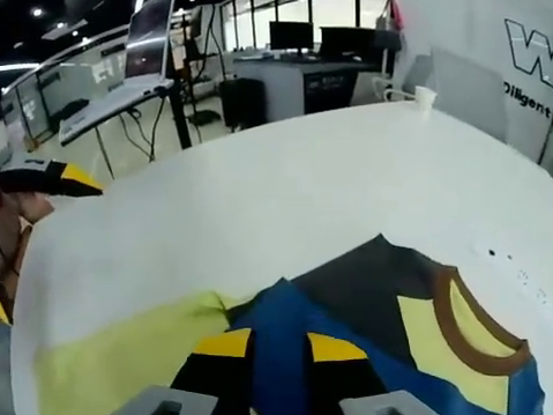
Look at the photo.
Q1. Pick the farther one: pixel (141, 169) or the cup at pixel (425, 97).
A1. The cup at pixel (425, 97).

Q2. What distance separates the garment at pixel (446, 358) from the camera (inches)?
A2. 5.2 in.

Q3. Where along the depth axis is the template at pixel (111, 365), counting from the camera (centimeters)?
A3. 13.9 cm.

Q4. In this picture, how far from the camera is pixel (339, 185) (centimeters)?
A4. 32.3 cm.

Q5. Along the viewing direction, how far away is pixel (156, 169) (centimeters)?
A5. 39.6 cm.

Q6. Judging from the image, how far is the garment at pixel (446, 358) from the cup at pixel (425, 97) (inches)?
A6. 28.0 in.

